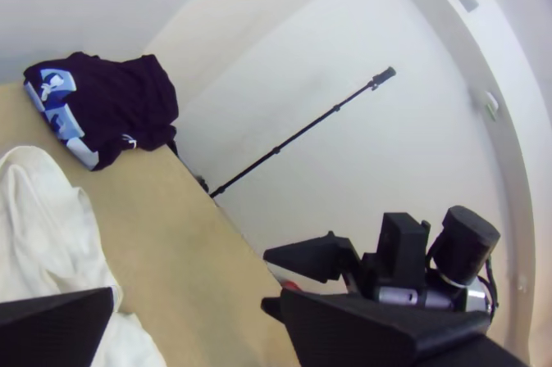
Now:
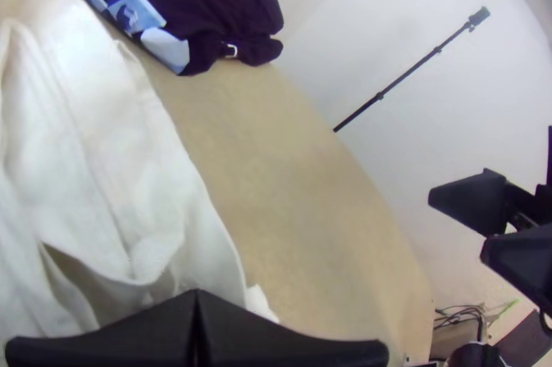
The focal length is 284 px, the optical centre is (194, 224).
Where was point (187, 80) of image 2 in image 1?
[97, 174]
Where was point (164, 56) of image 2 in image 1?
[82, 159]
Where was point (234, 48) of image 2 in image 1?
[134, 143]
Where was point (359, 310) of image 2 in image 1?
[218, 335]
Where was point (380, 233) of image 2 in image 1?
[244, 278]
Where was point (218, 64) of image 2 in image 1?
[121, 155]
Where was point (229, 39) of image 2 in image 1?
[131, 133]
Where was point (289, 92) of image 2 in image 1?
[175, 172]
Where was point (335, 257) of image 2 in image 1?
[197, 299]
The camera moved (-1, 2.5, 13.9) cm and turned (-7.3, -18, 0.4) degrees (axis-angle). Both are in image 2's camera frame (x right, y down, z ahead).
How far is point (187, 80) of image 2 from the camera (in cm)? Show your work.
Match in image 1: (97, 174)
Lens distortion: too large to triangulate
Depth by eye: about 26.4 cm
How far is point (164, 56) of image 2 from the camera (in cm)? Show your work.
Match in image 1: (82, 159)
Lens distortion: too large to triangulate
Depth by eye: about 23.8 cm
